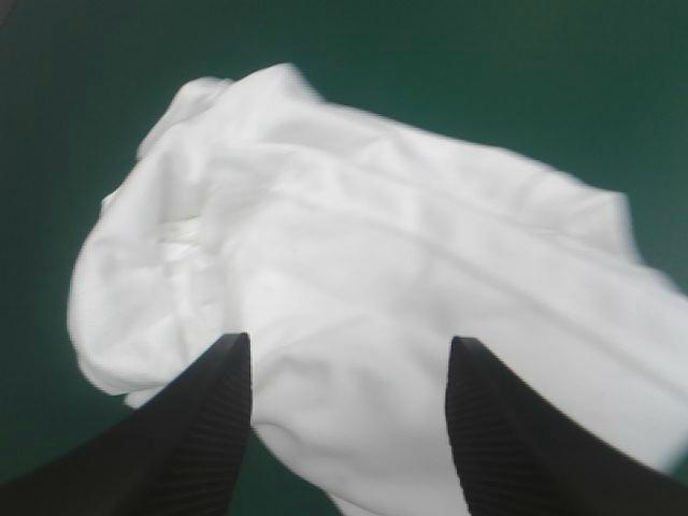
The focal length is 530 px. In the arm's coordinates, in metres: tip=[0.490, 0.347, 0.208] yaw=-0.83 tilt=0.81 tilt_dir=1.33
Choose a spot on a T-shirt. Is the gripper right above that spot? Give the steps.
T-shirt: at (366, 280)
Going straight down, the gripper lands at: (484, 383)
Error right in the image ≈ -0.053 m
Error up in the image ≈ 0.046 m
Image right, in the arm's axes = (cos(yaw), sin(yaw)) = (cos(-0.83), sin(-0.83)) = (0.675, -0.738)
Image up, in the arm's axes = (-sin(yaw), cos(yaw)) = (0.738, 0.675)
Move = error right * image right + error up * image up = -0.053 * (0.675, -0.738) + 0.046 * (0.738, 0.675) = (-0.002, 0.070) m
Goal = tip + move = (0.490, 0.347) + (-0.002, 0.070) = (0.488, 0.417) m
Distance to move = sqrt((-0.002)^2 + 0.070^2) = 0.070 m
Lined up (within 0.02 m)? 0.070 >= 0.02, so no
